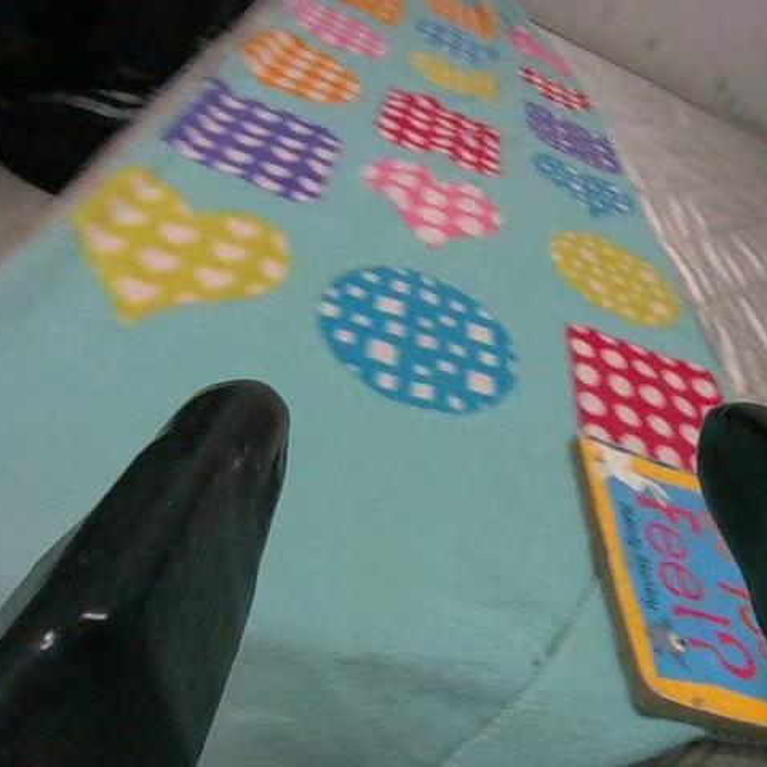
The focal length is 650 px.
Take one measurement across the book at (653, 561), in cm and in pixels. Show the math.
Real size ≈ 17.0 cm
Endpoints: (599, 442), (732, 736)
Size in pixels = √((732 - 599)² + (736 - 442)²) = 323 px
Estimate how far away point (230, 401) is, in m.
0.088
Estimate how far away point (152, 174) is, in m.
0.419
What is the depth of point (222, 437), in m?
0.078
